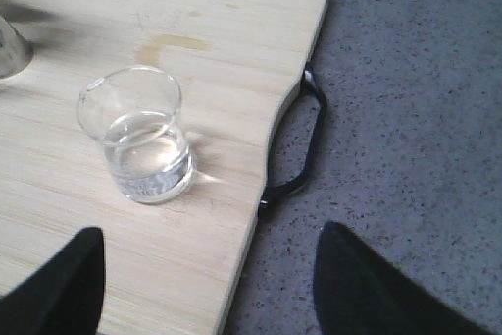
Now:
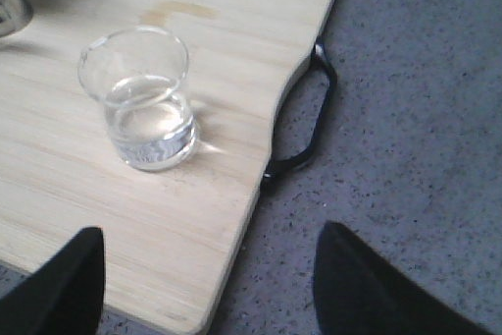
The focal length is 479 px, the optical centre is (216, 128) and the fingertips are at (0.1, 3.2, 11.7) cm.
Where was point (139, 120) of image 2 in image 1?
[138, 155]
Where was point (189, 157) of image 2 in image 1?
[188, 188]
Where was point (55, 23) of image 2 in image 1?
[54, 62]
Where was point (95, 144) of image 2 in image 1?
[97, 181]
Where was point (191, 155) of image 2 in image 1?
[189, 186]
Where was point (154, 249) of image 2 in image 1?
[157, 281]
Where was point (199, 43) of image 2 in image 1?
[193, 75]
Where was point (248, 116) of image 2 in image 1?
[243, 144]
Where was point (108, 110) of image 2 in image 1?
[107, 148]
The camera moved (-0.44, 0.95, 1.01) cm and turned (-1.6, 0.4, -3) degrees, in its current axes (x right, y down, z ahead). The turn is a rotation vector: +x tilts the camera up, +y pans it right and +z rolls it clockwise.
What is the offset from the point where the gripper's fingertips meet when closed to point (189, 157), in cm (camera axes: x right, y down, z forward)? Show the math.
In image 1: (188, 188)
Lens distortion: small
Corrected for the turn = (188, 188) rotated by (1.6, -0.4, 3) degrees = (182, 173)
Shift in y = 173 − 157 = 16 px
Pixels from centre = 173 − 128 = 45 px
Depth = (focal length × move down − pixels from centre × move ahead) ÷ shift = (479 × 0.95 − 45 × 1.01) ÷ 16 = (455.05 − 45.45) ÷ 16 = 409.6 ÷ 16 = 25.6 cm
Right of the camera = (x − centre x) × depth ÷ focal length = (189 − 216) × 25.6 ÷ 479 = -1.4 cm
Down from the camera = (y − centre y) × depth ÷ focal length = (157 − 128) × 25.6 ÷ 479 = 1.5 cm
Offset = (right, down, depth) − fingertips = (-1.4, 1.5, 25.6) − (0.1, 3.2, 11.7) = (-1.5, -1.7, 13.9) cm
Between the fingers? no
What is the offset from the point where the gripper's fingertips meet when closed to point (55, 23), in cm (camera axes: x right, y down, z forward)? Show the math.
In image 1: (54, 62)
Lens distortion: small
Corrected for the turn = (54, 62) rotated by (1.6, -0.4, 3) degrees = (54, 40)
Shift in y = 40 − 23 = 17 px
Pixels from centre = 40 − 128 = -88 px
Depth = (focal length × move down − pixels from centre × move ahead) ÷ shift = (479 × 0.95 − (-88) × 1.01) ÷ 17 = (455.05 − (-88.88)) ÷ 17 = 543.93 ÷ 17 = 32.0 cm
Right of the camera = (x − centre x) × depth ÷ focal length = (55 − 216) × 32.0 ÷ 479 = -10.8 cm
Down from the camera = (y − centre y) × depth ÷ focal length = (23 − 128) × 32.0 ÷ 479 = -7.0 cm
Offset = (right, down, depth) − fingertips = (-10.8, -7.0, 32.0) − (0.1, 3.2, 11.7) = (-10.9, -10.2, 20.3) cm
Between the fingers? no
